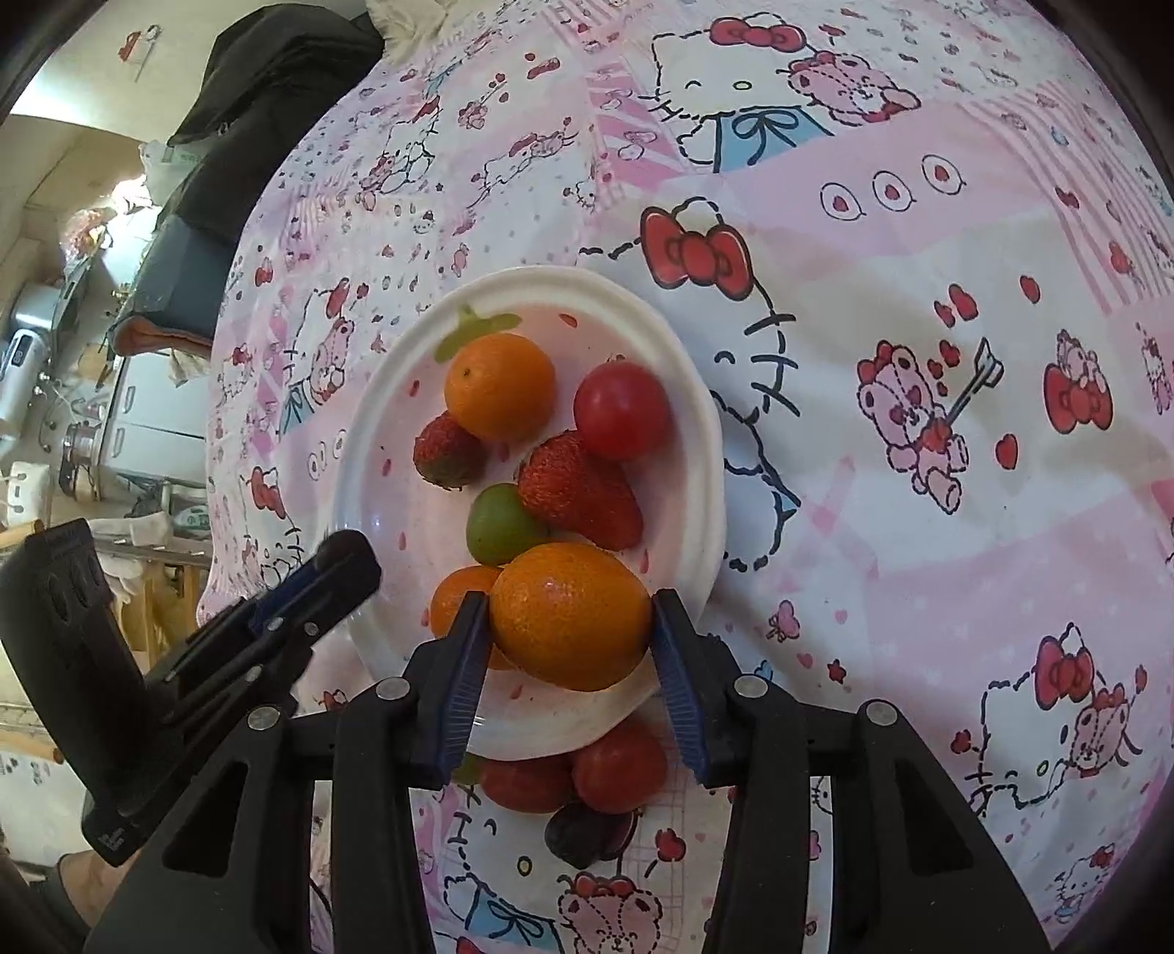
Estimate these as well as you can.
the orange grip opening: 4.5 cm
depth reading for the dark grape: 12.7 cm
